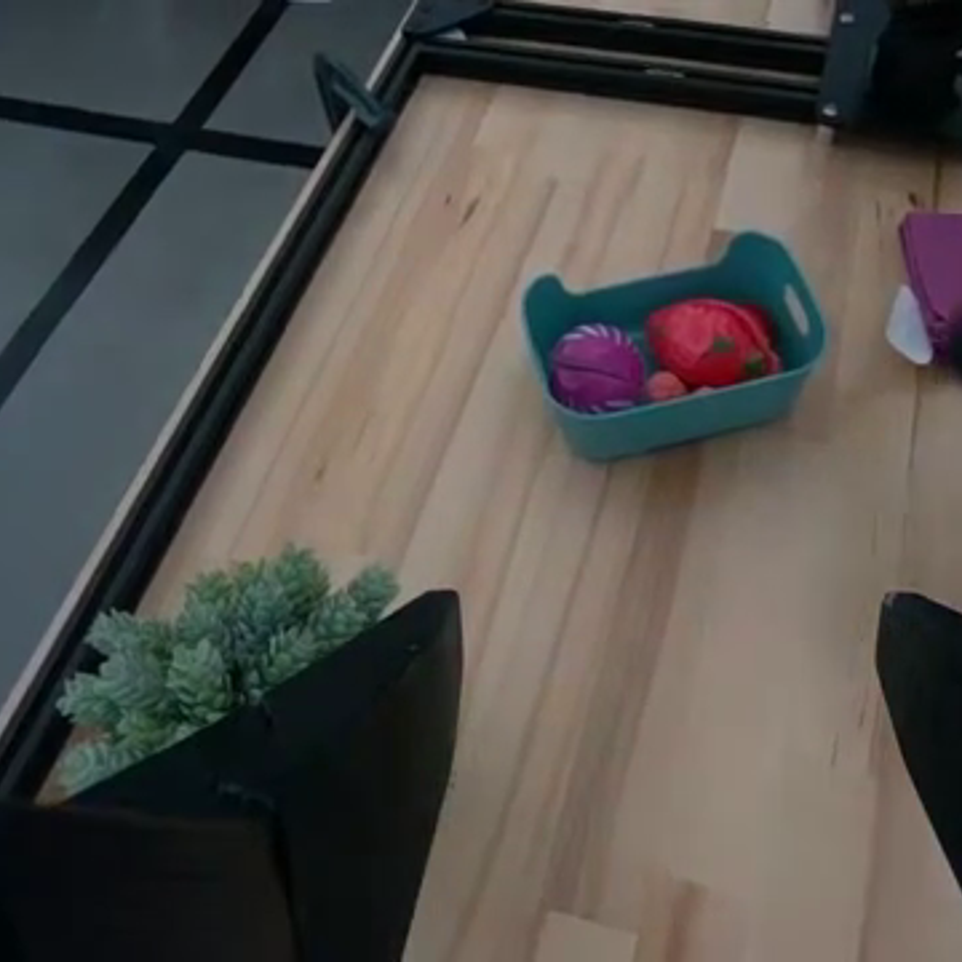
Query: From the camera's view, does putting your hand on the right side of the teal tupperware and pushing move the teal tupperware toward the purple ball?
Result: yes
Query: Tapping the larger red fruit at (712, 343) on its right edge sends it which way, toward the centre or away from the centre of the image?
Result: toward the centre
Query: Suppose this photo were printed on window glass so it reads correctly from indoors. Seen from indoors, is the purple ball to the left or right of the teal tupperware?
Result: left
